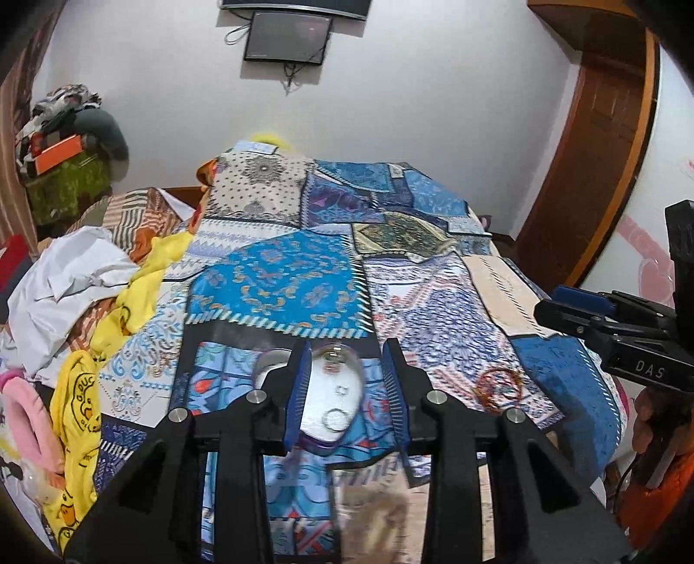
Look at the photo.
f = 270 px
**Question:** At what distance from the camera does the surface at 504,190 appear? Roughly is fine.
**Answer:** ~1.81 meters.

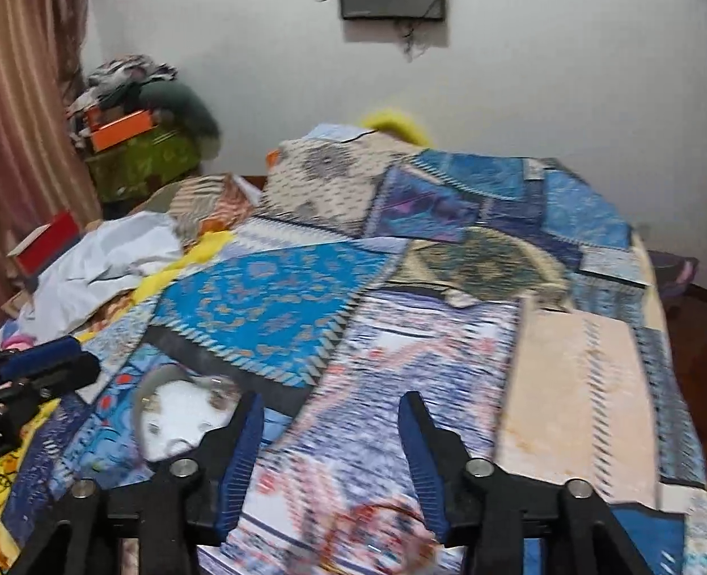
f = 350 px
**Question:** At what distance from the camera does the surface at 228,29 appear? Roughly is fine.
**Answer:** ~1.23 meters.

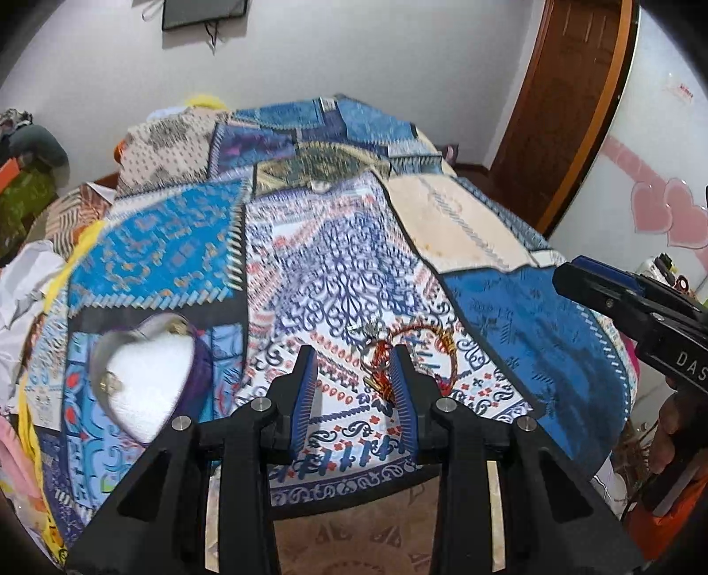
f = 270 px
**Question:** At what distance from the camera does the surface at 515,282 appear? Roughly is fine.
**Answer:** ~0.24 meters.

